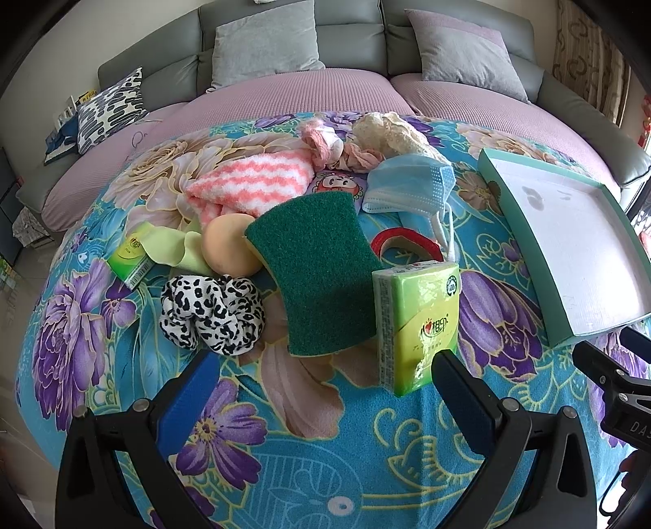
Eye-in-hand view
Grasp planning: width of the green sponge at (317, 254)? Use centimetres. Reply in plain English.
My estimate is 6 centimetres.

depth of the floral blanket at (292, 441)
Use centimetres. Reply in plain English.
12 centimetres or so.

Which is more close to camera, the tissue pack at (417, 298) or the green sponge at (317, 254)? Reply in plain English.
Going with the tissue pack.

